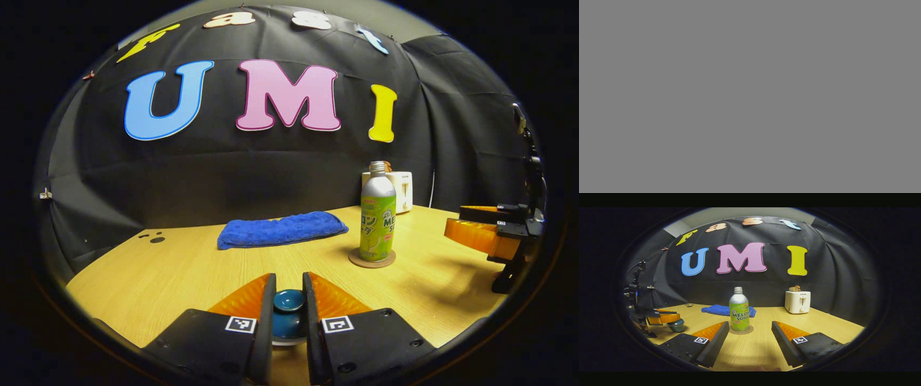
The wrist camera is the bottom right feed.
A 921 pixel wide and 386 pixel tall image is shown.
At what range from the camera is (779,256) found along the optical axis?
48.0 cm

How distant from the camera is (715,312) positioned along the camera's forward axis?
0.427 metres

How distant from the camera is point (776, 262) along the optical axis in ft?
1.632

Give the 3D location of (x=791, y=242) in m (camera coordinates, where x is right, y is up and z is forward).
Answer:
(0.340, 0.498, 0.424)

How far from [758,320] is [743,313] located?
0.485ft

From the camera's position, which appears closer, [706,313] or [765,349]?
[765,349]

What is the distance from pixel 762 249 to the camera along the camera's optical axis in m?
0.475

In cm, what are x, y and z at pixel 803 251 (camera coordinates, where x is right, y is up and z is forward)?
(43.8, 40.9, 43.2)

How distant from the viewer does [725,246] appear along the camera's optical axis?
18.52 inches

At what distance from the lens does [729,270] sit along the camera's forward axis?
20.88 inches

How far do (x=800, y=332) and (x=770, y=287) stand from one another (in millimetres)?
487

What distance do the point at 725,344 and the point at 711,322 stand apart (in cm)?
18.4

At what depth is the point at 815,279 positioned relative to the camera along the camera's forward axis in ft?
1.600

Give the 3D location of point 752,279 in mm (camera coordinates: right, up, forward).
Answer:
(14, 129, 543)

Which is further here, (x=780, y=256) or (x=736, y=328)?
(x=780, y=256)

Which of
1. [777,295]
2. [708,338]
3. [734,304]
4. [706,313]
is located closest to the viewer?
[708,338]

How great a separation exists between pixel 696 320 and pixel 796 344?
0.403m

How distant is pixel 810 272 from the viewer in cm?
47.9

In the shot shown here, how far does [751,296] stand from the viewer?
0.579 meters

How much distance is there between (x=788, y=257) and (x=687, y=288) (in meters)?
0.933

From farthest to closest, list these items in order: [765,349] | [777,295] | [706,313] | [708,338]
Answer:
[777,295], [706,313], [765,349], [708,338]

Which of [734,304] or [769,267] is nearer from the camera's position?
[734,304]

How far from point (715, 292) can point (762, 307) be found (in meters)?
0.375
